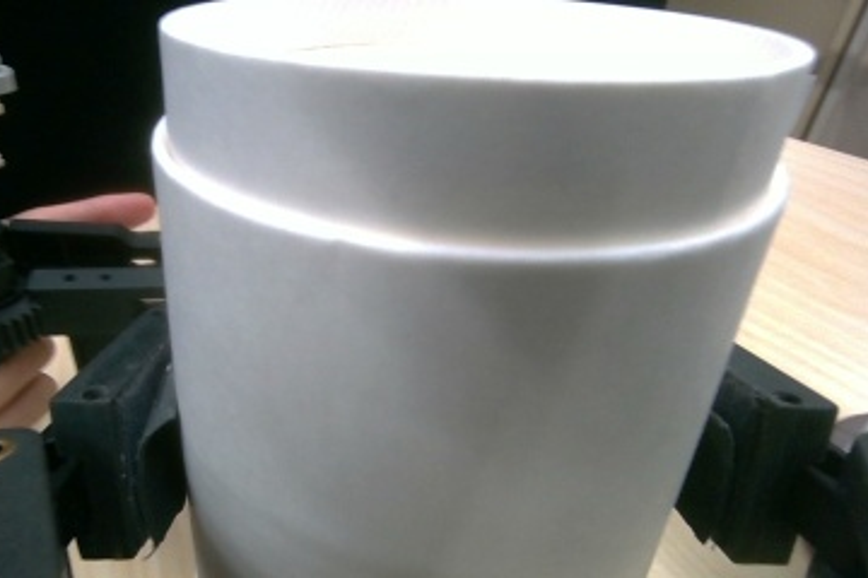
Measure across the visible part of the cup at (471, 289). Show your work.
True span ≈ 5.7 cm
Opposite edges: (167, 289), (751, 289)
Span in the image = 751 − 167 = 584 px
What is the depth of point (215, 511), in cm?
6.4
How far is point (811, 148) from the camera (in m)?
0.432
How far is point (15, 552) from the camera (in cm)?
4.9
